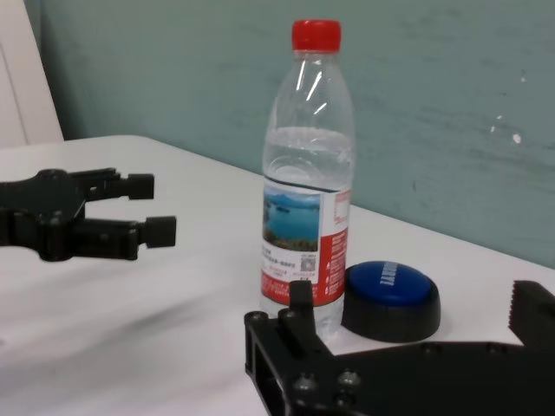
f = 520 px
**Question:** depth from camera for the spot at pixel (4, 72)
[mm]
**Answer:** 1123 millimetres

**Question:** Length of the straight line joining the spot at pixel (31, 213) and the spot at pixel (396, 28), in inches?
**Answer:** 18.1 inches

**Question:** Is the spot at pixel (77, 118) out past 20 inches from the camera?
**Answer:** yep

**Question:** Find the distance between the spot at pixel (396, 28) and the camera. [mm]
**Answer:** 601 millimetres

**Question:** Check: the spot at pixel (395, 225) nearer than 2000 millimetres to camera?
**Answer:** yep

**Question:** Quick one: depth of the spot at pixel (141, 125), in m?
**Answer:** 1.030 metres

